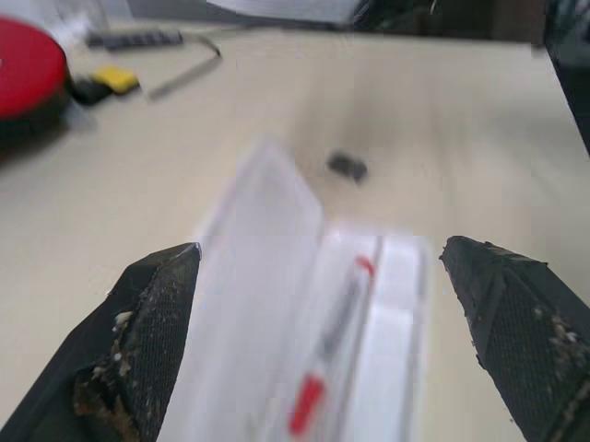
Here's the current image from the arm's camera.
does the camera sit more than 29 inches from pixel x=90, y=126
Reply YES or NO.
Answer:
NO.
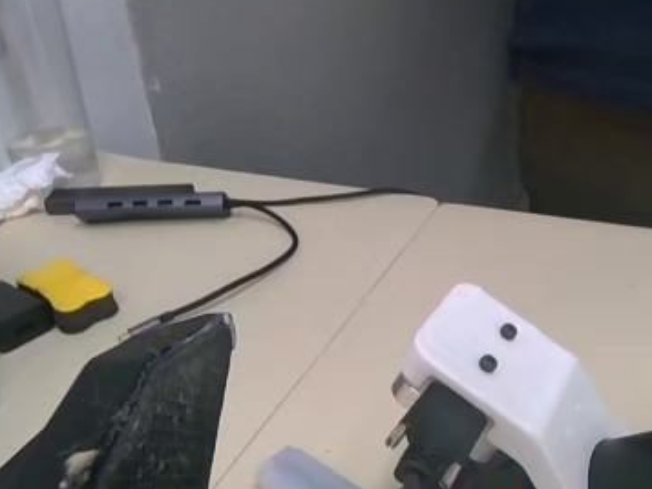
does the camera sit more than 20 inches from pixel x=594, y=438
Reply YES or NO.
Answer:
NO.
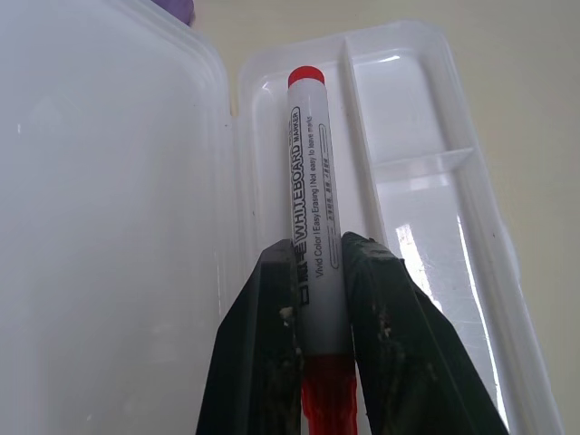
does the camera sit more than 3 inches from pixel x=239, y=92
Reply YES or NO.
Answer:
YES.
